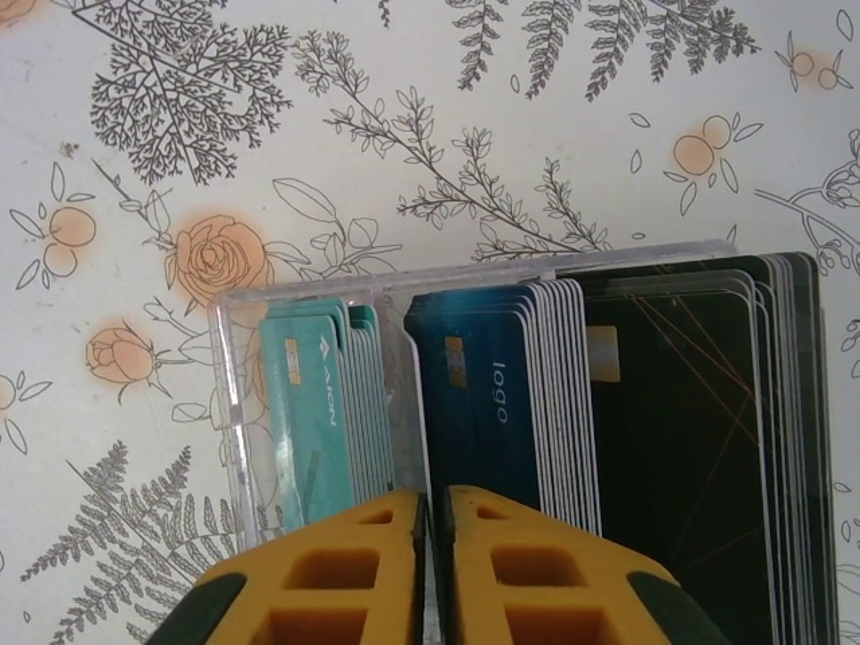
Q: Determine the vertical component, in the gripper camera image, of the teal credit card seen at (x=300, y=346)'s offset from the gripper's pointing line.
A: It's 0.016 m up.
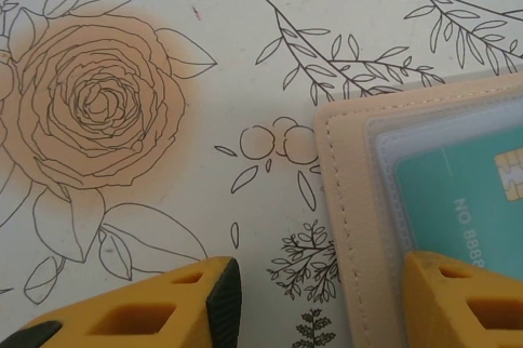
Q: Determine the vertical component, in the gripper camera image, of the tan card holder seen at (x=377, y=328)'s offset from the gripper's pointing line.
A: It's 0.016 m down.
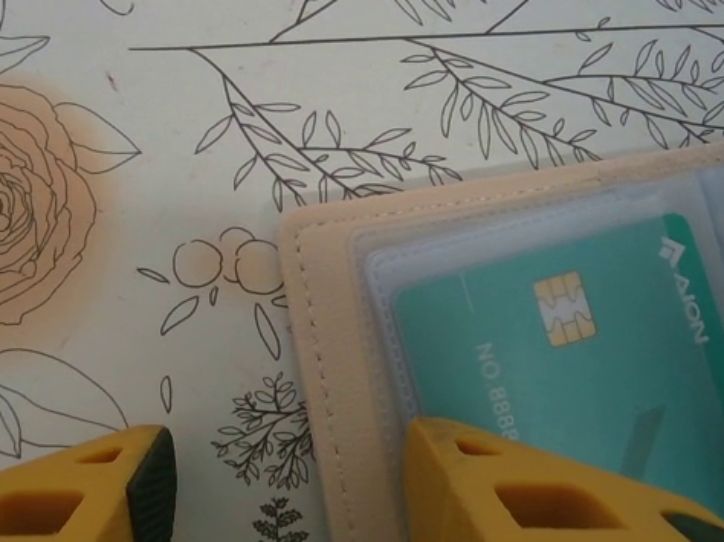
Q: Determine the vertical component, in the gripper camera image, of the tan card holder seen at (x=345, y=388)'s offset from the gripper's pointing line.
A: It's 0.004 m up.
